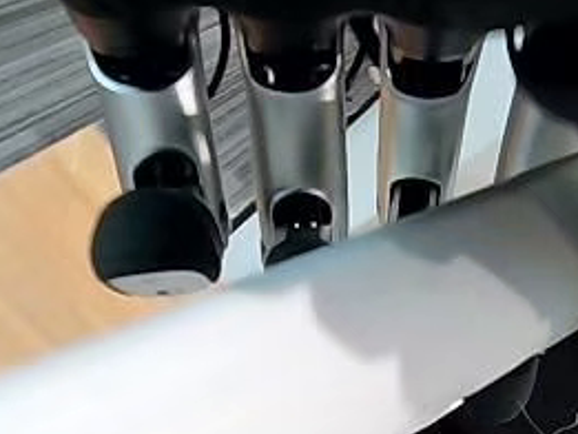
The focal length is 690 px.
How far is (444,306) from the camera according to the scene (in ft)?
0.305

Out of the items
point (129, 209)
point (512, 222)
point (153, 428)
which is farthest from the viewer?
point (129, 209)

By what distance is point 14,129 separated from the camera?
93.7 centimetres

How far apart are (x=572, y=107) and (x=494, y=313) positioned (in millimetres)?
39

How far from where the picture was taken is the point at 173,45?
11.4 cm

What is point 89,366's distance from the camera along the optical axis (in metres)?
0.080

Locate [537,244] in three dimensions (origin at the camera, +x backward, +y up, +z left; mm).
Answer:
(-101, -4, -37)

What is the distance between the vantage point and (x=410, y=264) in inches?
3.66

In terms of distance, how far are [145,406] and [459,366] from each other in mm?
45

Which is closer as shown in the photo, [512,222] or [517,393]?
[512,222]

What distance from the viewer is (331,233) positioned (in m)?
0.161

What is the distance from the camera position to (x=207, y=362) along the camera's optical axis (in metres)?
0.082

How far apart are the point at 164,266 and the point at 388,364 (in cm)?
4.6

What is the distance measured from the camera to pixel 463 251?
0.096 metres

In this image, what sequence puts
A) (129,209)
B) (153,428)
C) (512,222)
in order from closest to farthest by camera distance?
(153,428), (512,222), (129,209)

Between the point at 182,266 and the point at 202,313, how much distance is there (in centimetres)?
3.6

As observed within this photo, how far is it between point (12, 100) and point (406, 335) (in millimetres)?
942

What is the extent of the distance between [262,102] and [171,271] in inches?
1.47

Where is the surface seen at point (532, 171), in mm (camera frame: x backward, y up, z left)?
(-111, 8, -39)

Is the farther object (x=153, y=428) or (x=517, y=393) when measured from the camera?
(x=517, y=393)

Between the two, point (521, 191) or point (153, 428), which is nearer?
point (153, 428)

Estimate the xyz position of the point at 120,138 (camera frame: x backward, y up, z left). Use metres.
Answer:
(-0.131, 0.012, 0.028)

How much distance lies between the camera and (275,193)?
15.6cm
